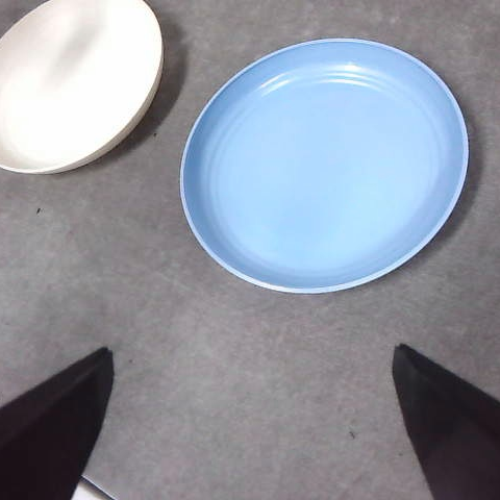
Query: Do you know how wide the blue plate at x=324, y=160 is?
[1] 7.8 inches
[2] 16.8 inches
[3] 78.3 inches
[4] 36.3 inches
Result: 1
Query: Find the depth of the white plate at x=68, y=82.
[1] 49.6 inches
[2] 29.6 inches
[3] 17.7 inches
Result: 3
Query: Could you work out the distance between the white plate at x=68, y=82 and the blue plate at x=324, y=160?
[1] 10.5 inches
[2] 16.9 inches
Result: 1
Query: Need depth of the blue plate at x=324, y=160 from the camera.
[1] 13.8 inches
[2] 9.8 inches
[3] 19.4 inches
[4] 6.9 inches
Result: 1
